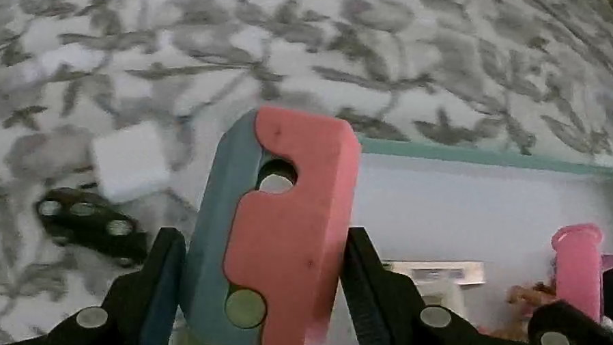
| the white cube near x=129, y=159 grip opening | 43 mm |
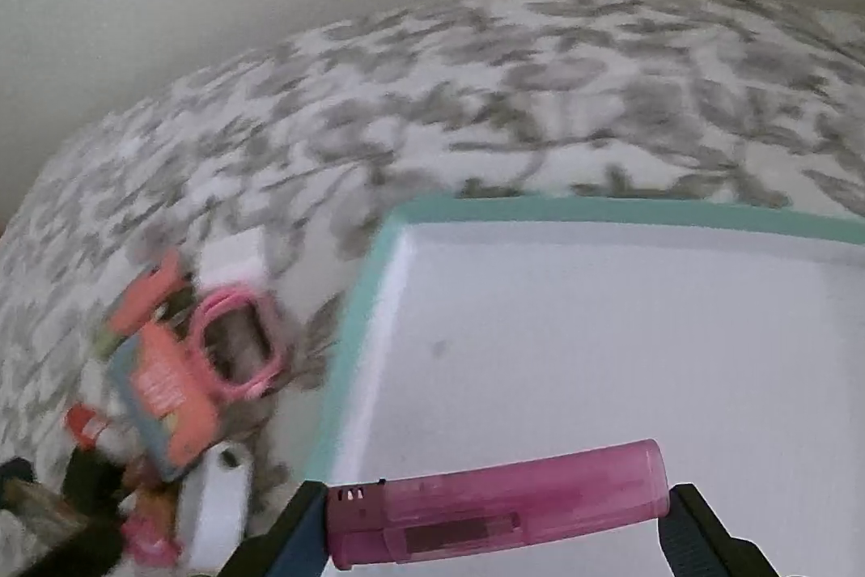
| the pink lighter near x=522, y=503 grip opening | 19 mm |
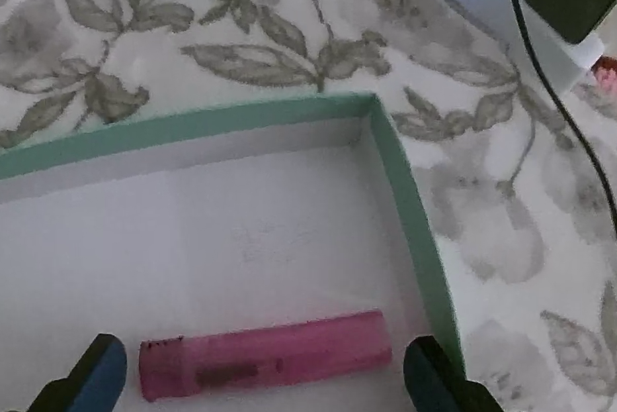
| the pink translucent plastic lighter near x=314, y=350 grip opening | 19 mm |
